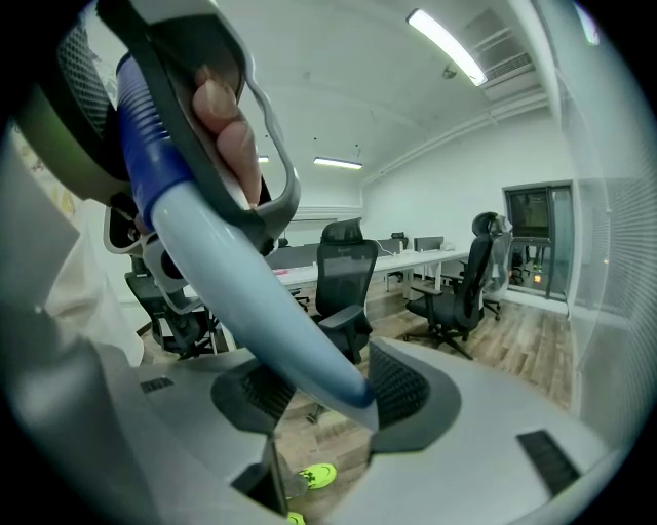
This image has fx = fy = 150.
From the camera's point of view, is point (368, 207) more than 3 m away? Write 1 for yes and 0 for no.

1

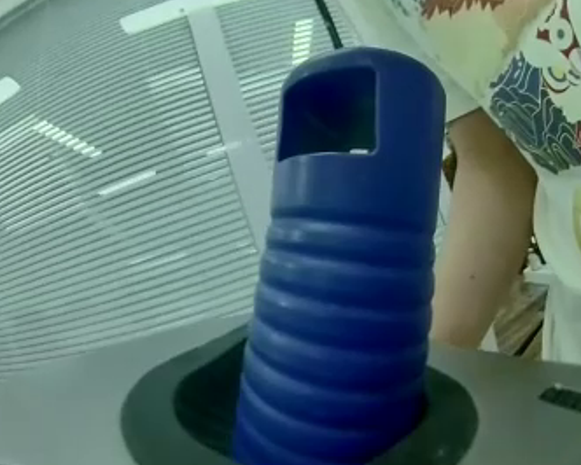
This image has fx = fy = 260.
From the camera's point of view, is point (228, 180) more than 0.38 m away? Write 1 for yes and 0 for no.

1

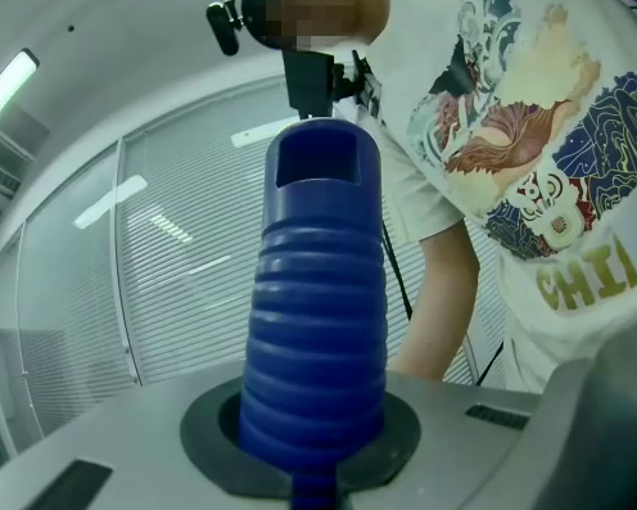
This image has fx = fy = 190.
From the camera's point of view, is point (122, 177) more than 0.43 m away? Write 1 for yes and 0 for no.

1

